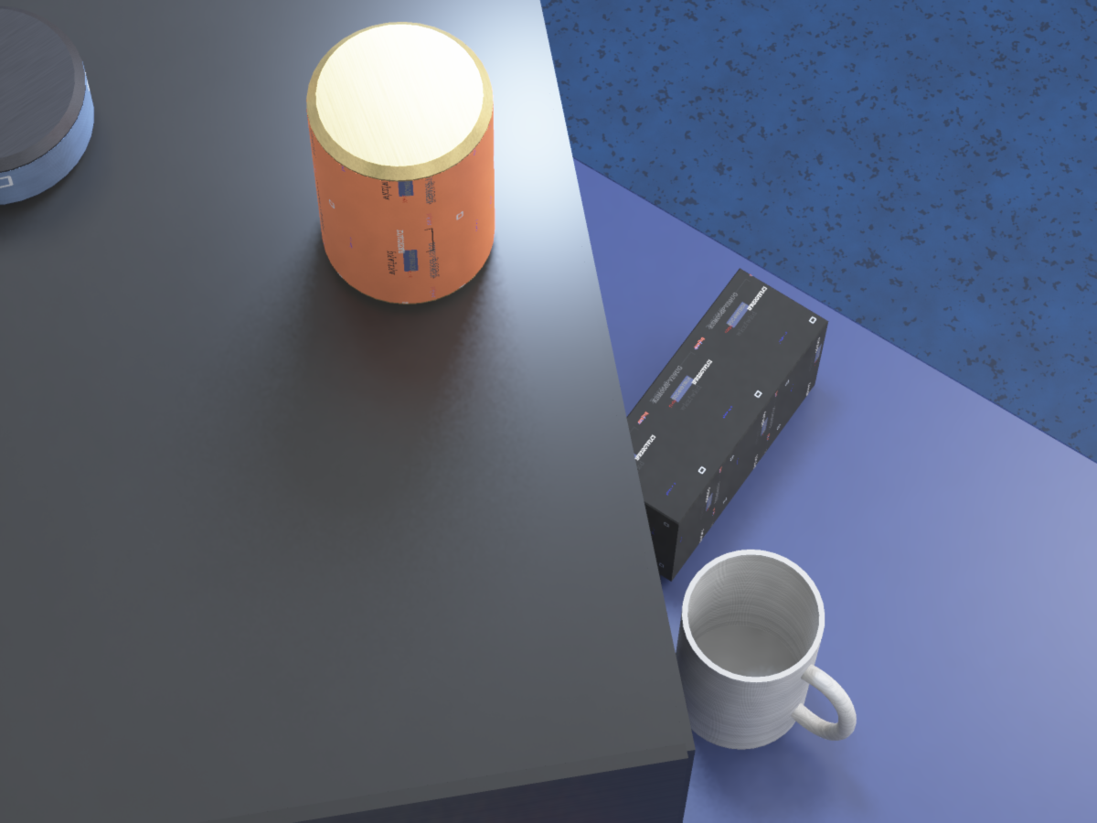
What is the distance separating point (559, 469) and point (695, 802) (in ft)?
1.676

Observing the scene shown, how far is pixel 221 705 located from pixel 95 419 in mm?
139

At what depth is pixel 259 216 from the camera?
3.969 ft

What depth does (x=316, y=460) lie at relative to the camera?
1159 millimetres

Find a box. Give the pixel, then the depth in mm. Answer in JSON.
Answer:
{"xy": [719, 410], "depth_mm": 1636}

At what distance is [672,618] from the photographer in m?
1.671

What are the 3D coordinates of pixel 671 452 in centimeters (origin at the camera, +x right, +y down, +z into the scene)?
(7.1, 2.4, 162.4)

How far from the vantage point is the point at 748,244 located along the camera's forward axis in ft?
8.452

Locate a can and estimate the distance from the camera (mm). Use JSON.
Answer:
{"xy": [403, 161], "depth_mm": 1094}

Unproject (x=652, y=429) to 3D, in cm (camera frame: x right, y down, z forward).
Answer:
(6.0, 1.0, 163.0)

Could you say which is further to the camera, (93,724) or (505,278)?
(505,278)

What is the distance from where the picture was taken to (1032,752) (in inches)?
64.43

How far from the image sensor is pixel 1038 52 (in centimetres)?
267.2

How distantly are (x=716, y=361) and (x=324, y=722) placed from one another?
0.593 m

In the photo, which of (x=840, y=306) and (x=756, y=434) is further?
(x=840, y=306)

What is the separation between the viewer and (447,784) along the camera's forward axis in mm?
1097

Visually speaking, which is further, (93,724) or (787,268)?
(787,268)

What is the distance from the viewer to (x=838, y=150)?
8.602 feet

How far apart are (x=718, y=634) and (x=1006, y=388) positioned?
91.9 centimetres
